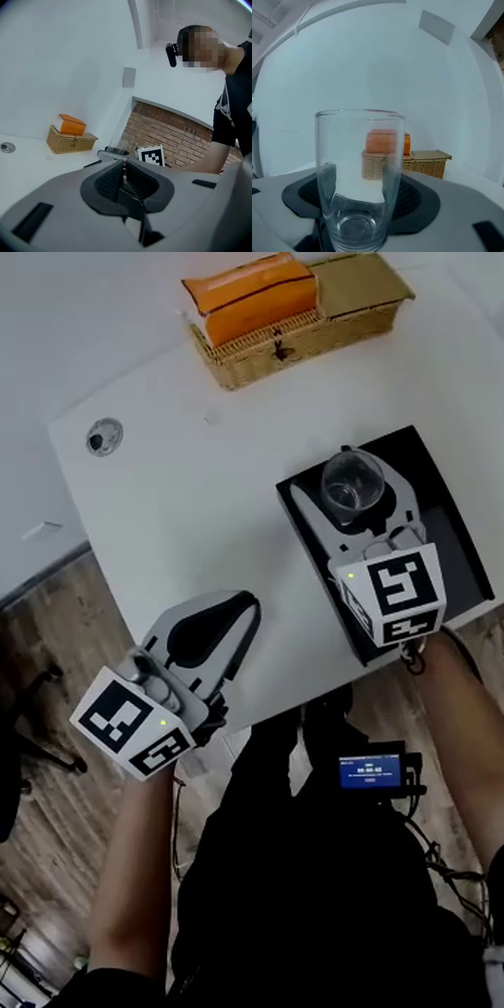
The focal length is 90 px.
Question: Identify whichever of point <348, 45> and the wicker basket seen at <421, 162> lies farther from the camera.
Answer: Point <348, 45>.

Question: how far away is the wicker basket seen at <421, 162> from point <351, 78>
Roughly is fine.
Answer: About 19 inches.

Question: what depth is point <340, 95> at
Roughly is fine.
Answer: About 17 inches.

